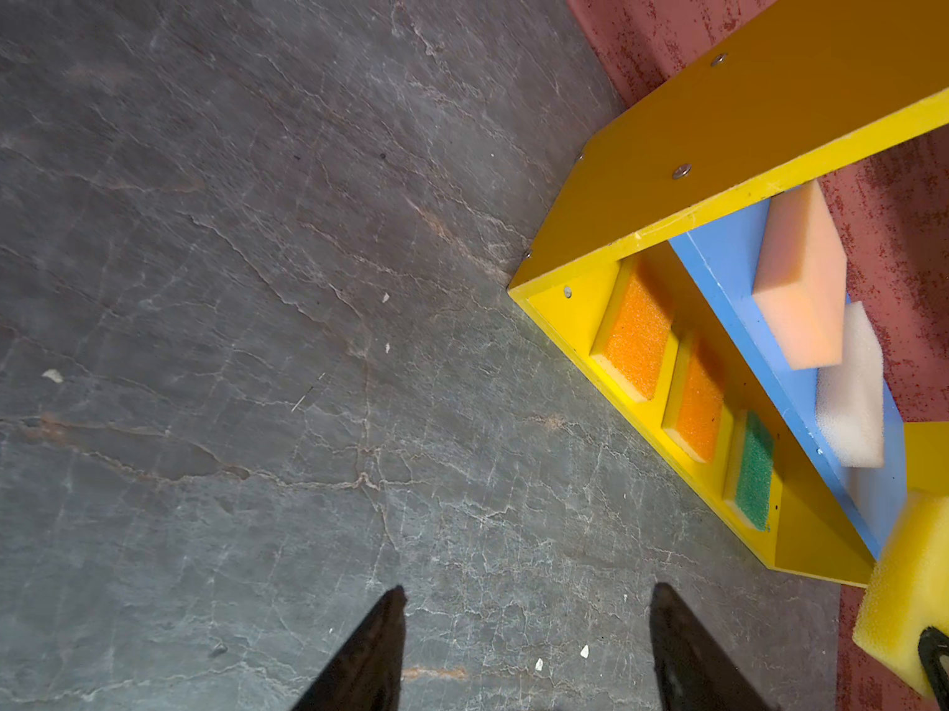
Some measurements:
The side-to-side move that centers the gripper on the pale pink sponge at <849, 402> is 23.7 cm right.
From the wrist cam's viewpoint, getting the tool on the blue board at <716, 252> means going up.
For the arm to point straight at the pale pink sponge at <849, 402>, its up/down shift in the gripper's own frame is 6.8 cm down.
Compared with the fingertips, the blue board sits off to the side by 11.1 cm right.
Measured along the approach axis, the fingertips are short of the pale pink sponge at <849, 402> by 19.8 cm.
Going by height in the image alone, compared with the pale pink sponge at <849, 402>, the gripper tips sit lower.
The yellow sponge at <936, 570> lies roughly 33.4 cm from the fingertips.
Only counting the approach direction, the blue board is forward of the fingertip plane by 18.0 cm.
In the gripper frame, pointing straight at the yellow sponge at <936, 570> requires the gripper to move down.
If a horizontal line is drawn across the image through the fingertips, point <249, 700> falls below it.
